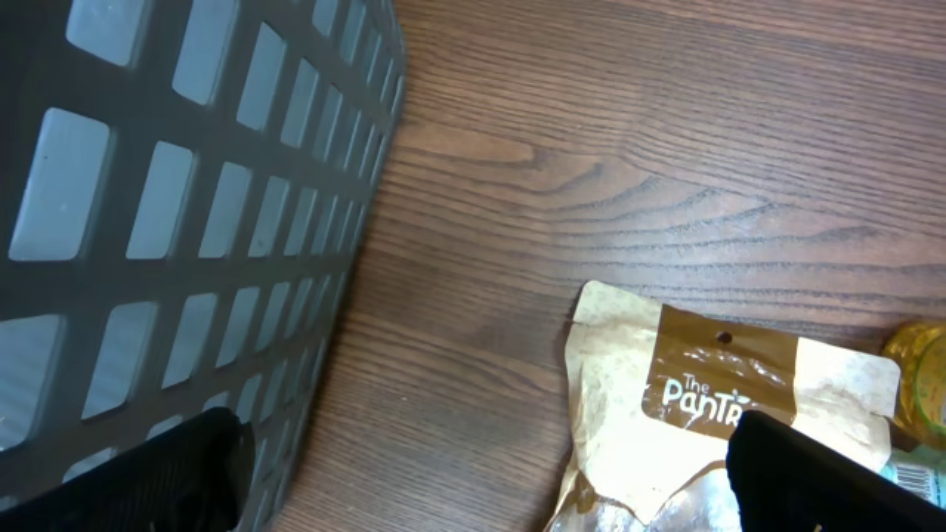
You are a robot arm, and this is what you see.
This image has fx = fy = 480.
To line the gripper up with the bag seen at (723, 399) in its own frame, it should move 122 millimeters right and 89 millimeters down.
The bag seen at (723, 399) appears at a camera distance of 233 millimeters.
